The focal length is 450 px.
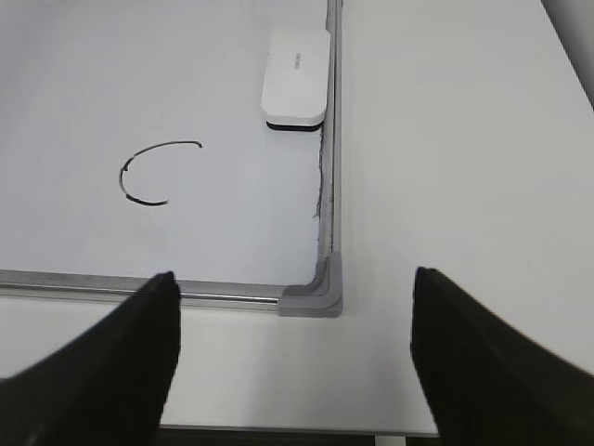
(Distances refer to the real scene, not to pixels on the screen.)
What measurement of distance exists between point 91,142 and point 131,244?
4.97 inches

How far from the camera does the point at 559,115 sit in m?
0.459

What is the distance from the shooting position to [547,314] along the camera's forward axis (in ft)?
1.108

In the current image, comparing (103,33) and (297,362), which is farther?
(103,33)

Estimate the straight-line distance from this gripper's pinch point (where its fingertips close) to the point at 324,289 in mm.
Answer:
217

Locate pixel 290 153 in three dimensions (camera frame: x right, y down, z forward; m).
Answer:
(-0.008, -0.048, 0.419)

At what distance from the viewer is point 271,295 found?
0.335m

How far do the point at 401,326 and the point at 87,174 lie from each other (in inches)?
11.66

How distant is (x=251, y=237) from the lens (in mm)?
369

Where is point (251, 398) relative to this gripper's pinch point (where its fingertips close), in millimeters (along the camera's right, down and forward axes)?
(-31, 102, 184)

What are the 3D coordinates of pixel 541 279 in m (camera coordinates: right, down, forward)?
(0.187, 0.056, 0.355)

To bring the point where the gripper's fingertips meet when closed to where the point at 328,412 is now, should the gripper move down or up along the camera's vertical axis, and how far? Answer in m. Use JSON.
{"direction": "down", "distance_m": 0.109}

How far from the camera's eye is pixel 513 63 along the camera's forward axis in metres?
0.506

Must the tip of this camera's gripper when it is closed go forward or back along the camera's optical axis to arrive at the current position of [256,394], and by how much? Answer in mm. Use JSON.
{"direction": "forward", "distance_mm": 185}

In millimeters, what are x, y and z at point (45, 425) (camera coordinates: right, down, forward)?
(-33, 28, 60)

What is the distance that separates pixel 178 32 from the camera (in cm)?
52.8

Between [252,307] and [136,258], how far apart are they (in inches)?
3.97

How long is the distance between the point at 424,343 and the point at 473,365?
2.4cm

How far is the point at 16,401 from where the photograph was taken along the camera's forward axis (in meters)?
0.065

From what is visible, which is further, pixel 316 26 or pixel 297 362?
pixel 316 26

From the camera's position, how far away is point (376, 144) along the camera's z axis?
0.437m

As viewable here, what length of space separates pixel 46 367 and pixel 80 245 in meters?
0.318

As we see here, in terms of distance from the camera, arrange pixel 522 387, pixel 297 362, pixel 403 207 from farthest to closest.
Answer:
pixel 403 207, pixel 297 362, pixel 522 387

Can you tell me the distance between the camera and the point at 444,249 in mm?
371

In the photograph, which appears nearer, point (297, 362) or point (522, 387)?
point (522, 387)

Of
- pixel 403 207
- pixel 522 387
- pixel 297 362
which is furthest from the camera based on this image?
pixel 403 207

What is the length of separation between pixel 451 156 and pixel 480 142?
3.5 centimetres
